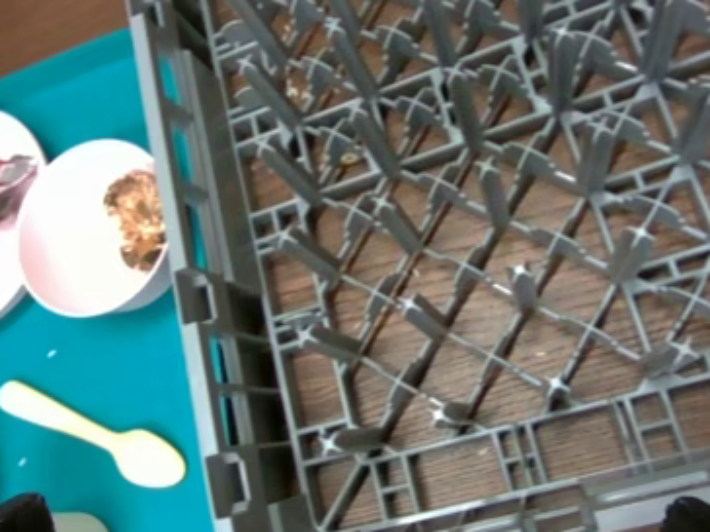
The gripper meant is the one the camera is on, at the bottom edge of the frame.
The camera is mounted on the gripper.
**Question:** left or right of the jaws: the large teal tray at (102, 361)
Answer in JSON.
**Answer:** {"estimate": "left"}

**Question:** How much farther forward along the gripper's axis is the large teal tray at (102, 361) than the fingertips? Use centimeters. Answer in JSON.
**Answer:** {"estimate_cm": 31.4}

